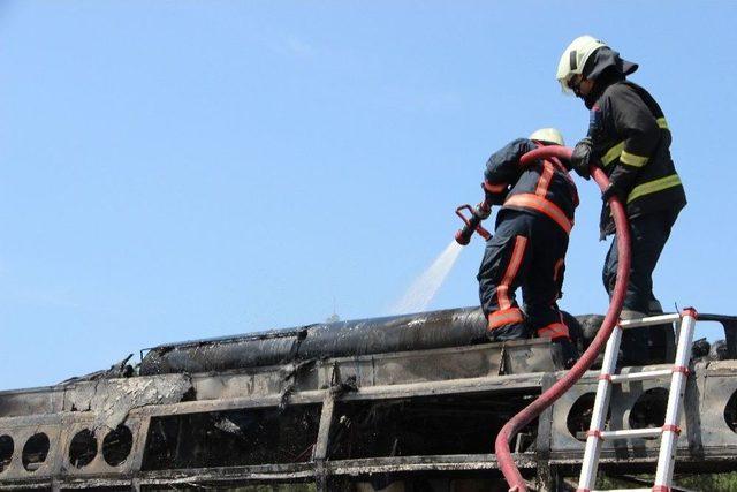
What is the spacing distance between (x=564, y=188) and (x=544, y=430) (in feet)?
9.08

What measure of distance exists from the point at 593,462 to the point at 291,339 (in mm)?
4839

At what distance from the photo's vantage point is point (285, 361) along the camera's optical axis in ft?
52.2

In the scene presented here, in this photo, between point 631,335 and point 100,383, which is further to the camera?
point 100,383

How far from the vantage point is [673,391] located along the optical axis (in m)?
11.4

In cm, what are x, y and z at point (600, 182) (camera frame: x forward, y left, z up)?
(1324, -120, 33)

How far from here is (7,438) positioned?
16577 mm

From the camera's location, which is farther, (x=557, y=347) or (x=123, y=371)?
(x=123, y=371)

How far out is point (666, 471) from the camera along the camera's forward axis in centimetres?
1086

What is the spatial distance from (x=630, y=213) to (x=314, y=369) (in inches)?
97.9

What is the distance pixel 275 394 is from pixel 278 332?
1609mm

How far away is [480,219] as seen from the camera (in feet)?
51.0

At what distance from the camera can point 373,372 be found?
14.2 m

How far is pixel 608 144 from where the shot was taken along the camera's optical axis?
13.5 metres

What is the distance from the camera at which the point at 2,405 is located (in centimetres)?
1702

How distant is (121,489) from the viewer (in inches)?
587

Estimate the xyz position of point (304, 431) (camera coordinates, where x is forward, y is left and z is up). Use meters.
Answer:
(15.15, 0.38, -1.09)

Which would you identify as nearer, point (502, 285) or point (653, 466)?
point (653, 466)

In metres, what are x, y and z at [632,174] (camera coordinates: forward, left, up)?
(13.03, -1.34, 0.36)

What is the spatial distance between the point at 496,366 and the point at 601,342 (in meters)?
1.42

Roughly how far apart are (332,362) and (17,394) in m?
3.17
